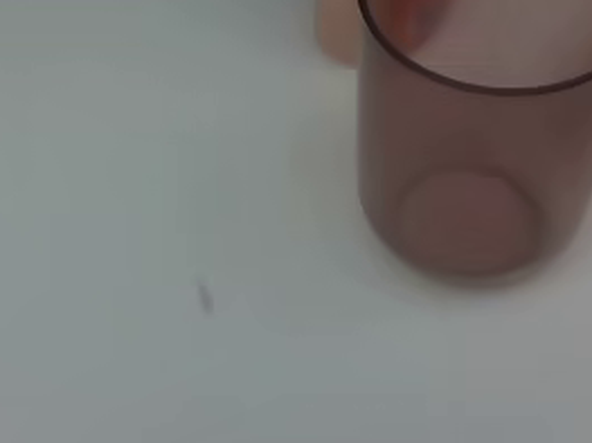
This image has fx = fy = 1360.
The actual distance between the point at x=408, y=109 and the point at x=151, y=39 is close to 13.9 cm.
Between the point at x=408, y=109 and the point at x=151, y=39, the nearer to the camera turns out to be the point at x=408, y=109.
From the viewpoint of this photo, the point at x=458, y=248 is 38.6 cm away.
